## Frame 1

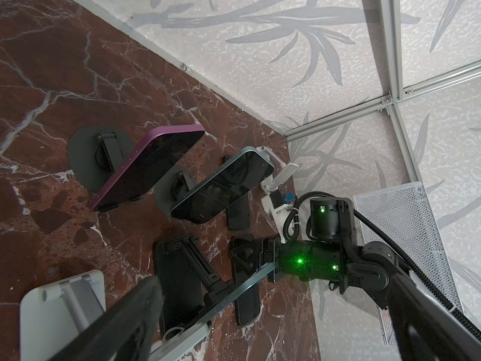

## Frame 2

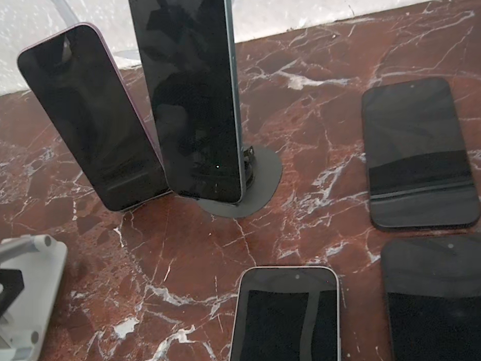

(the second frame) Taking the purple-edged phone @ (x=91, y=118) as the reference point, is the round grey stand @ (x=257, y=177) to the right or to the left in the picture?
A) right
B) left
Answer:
A
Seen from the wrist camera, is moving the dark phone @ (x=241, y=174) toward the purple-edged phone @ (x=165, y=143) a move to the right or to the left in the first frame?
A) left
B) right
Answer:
A
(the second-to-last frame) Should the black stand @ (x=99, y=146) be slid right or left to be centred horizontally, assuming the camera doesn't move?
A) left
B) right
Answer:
B
